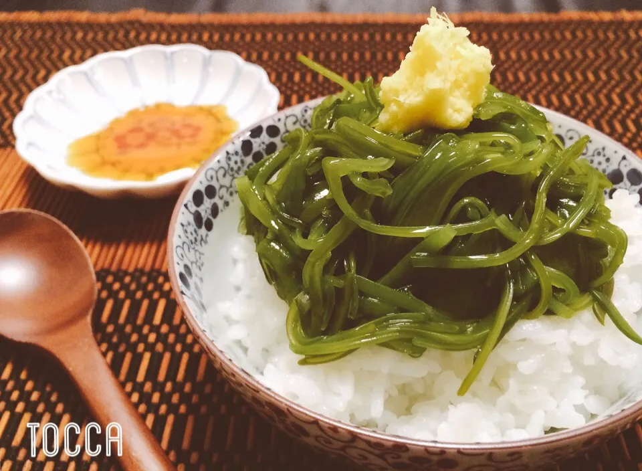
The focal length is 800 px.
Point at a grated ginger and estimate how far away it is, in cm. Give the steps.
Location: (436, 79)
Endpoints: (393, 132), (468, 31)
Span in the image = √((468 − 393)² + (132 − 31)²) = 126 px
Physical span ≈ 2.8 cm
Depth = focal length × physical span / span in the image = 800 × 2.8 / 126 = 17.8 cm
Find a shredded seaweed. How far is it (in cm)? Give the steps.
Location: (430, 227)
Endpoints: (243, 224), (624, 237)
Span in the image = √((624 − 243)² + (237 − 224)²) = 381 px
Physical span ≈ 8.7 cm
Depth = focal length × physical span / span in the image = 800 × 8.7 / 381 = 18.3 cm
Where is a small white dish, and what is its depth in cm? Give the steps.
Location: (128, 92)
Endpoints: (15, 138), (264, 70)
Span in the image = √((264 − 15)² + (138 − 70)²) = 258 px
Physical span ≈ 9.4 cm
Depth = focal length × physical span / span in the image = 800 × 9.4 / 258 = 29.1 cm
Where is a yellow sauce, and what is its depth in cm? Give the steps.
Location: (153, 142)
Endpoints: (67, 160), (236, 123)
Span in the image = √((236 − 67)² + (160 − 123)²) = 173 px
Physical span ≈ 5.9 cm
Depth = focal length × physical span / span in the image = 800 × 5.9 / 173 = 27.3 cm
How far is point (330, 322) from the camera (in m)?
0.183
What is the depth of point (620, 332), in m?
0.186
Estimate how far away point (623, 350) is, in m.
0.184
